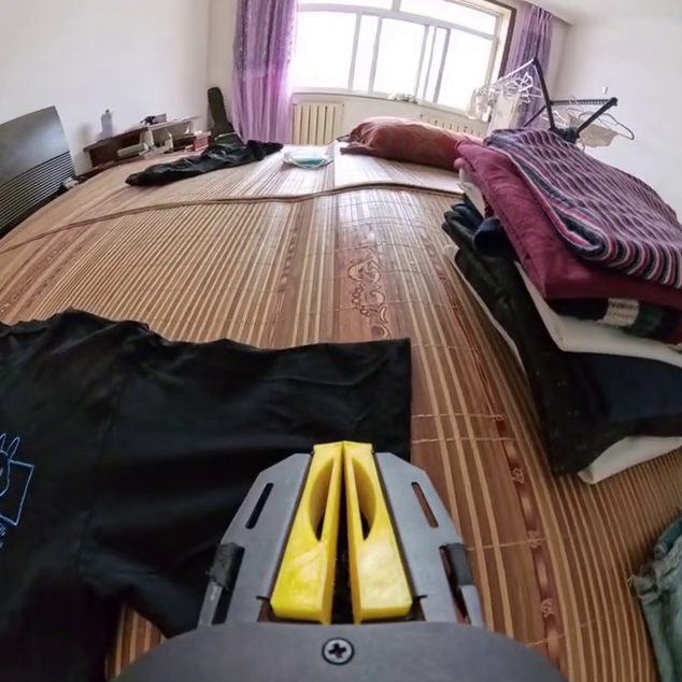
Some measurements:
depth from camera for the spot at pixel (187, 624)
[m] 0.147 m
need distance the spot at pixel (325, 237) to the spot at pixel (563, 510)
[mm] 622 mm
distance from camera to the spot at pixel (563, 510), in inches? 8.7 in
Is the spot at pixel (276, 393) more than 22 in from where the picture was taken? no
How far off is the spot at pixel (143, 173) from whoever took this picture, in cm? 115.4 cm
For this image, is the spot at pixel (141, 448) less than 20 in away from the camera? yes
